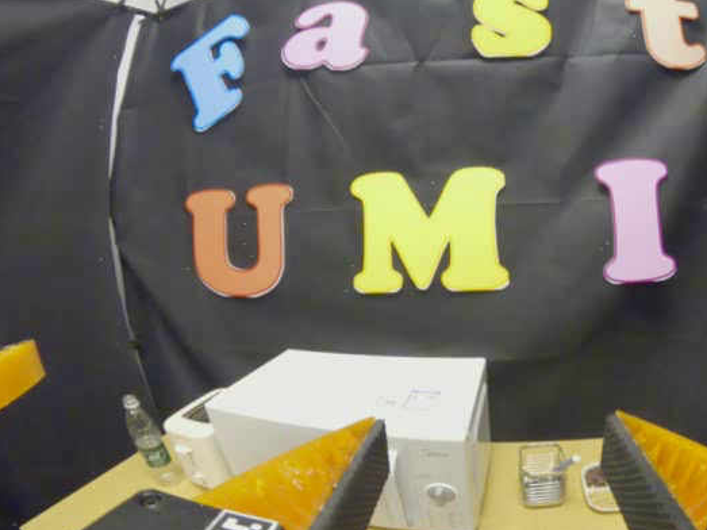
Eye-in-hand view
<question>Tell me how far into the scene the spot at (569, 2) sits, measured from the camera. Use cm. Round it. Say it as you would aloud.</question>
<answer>seventy-six centimetres</answer>
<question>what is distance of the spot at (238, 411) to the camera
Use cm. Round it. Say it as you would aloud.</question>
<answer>sixty-two centimetres</answer>
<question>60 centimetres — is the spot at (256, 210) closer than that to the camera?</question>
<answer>no</answer>
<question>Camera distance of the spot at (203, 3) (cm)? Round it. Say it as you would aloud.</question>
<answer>one hundred three centimetres</answer>
